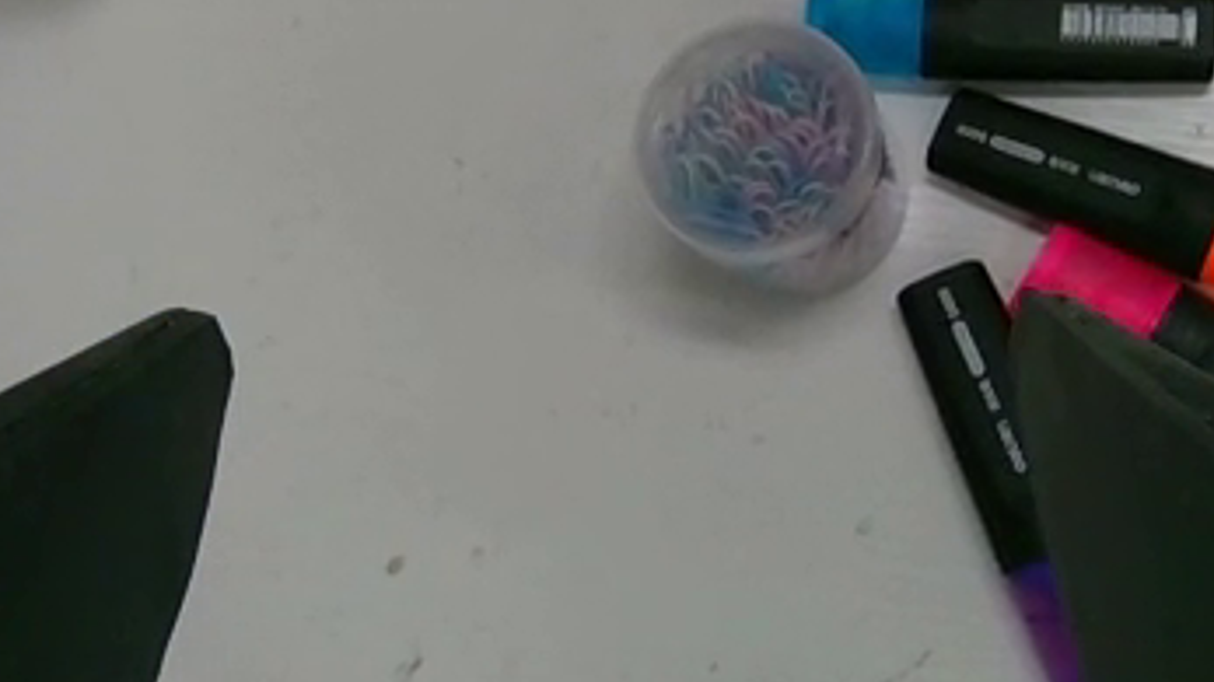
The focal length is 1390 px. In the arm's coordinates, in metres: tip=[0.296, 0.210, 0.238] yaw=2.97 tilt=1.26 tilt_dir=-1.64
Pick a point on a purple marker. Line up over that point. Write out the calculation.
Purple marker: pixel (956, 316)
Spot straight below the gripper: (926, 535)
Error right in the picture ~ 0.014 m
Error up in the picture ~ 0.050 m
Picture right, in the arm's axes = (cos(yaw), sin(yaw)) = (cos(2.97), sin(2.97)) = (-0.985, 0.171)
Picture up, in the arm's axes = (-sin(yaw), cos(yaw)) = (-0.171, -0.985)
Move = error right * picture right + error up * picture up = 0.014 * (-0.985, 0.171) + 0.050 * (-0.171, -0.985) = (-0.022, -0.047) m
Target = tip + move = (0.296, 0.210) + (-0.022, -0.047) = (0.274, 0.163) m
Length of the move = sqrt((-0.022)**2 + (-0.047)**2) = 0.052 m
Lined up before the move (within 0.02 m)? 0.052 >= 0.02, so no
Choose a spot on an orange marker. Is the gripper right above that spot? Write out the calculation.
Orange marker: pixel (1212, 229)
Spot straight below the gripper: (926, 535)
Error right in the picture ~ 0.075 m
Error up in the picture ~ 0.065 m
Picture right, in the arm's axes = (cos(yaw), sin(yaw)) = (cos(2.97), sin(2.97)) = (-0.985, 0.171)
Picture up, in the arm's axes = (-sin(yaw), cos(yaw)) = (-0.171, -0.985)
Move = error right * picture right + error up * picture up = 0.075 * (-0.985, 0.171) + 0.065 * (-0.171, -0.985) = (-0.085, -0.051) m
Target = tip + move = (0.296, 0.210) + (-0.085, -0.051) = (0.211, 0.159) m
Length of the move = sqrt((-0.085)**2 + (-0.051)**2) = 0.099 m
Lined up (within 0.02 m)? 0.099 >= 0.02, so no
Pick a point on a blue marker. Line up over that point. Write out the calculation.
Blue marker: pixel (911, 29)
Spot straight below the gripper: (926, 535)
Error right in the picture ~ 0.010 m
Error up in the picture ~ 0.126 m
Picture right, in the arm's axes = (cos(yaw), sin(yaw)) = (cos(2.97), sin(2.97)) = (-0.985, 0.171)
Picture up, in the arm's axes = (-sin(yaw), cos(yaw)) = (-0.171, -0.985)
Move = error right * picture right + error up * picture up = 0.010 * (-0.985, 0.171) + 0.126 * (-0.171, -0.985) = (-0.031, -0.122) m
Target = tip + move = (0.296, 0.210) + (-0.031, -0.122) = (0.265, 0.088) m
Length of the move = sqrt((-0.031)**2 + (-0.122)**2) = 0.126 m
Lined up before the move (within 0.02 m)? 0.126 >= 0.02, so no
